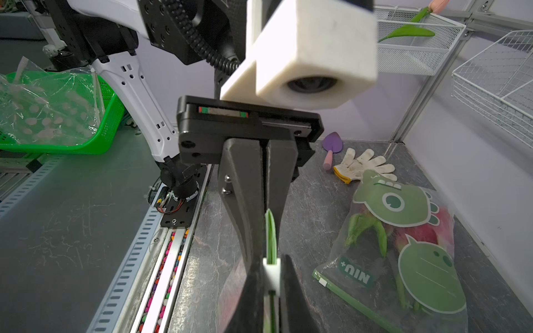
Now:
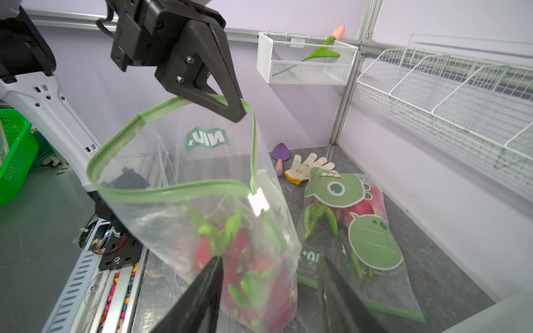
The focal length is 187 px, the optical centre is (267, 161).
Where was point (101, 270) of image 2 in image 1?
[162, 227]
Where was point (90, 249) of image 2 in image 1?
[155, 206]
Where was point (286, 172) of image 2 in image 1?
[336, 167]
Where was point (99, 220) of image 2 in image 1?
[162, 183]
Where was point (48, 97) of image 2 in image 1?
[131, 76]
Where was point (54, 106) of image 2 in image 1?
[135, 85]
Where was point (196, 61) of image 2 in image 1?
moved
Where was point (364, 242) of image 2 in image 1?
[417, 273]
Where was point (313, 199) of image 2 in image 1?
[362, 207]
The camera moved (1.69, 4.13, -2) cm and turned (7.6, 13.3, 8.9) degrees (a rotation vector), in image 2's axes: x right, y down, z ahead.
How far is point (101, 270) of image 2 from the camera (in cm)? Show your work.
In image 1: (162, 227)
Lens distortion: small, but non-square pixels can throw off triangulation
Depth ≈ 38.2 cm
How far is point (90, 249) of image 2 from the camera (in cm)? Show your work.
In image 1: (155, 206)
Lens distortion: small, but non-square pixels can throw off triangulation
Depth ≈ 41.4 cm
